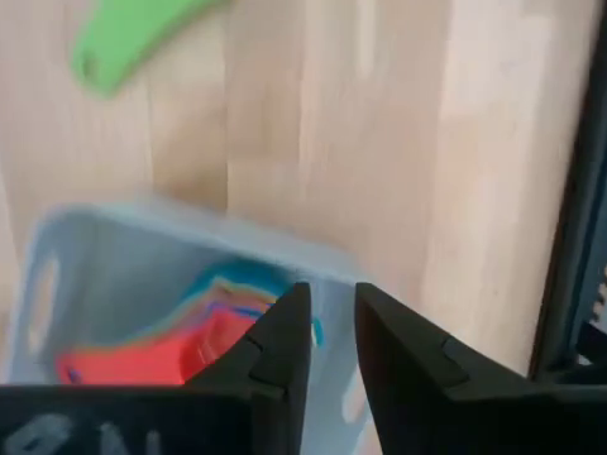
| depth of the spot at pixel [176, 163] (m) | 0.262 |
| the spot at pixel [312, 61] distance from lens (m) | 0.254 |
| measured depth of the spot at pixel [127, 376] (m) | 0.227 |
| range the spot at pixel [338, 180] to the spot at pixel [176, 163] (m) | 0.106 |
| estimated depth of the spot at pixel [338, 180] (m) | 0.277 |
| the spot at pixel [1, 187] depth (m) | 0.253 |
| lens-to-spot at pixel [352, 367] distance (m) | 0.265 |
| the spot at pixel [515, 263] depth from viewpoint (m) | 0.309 |
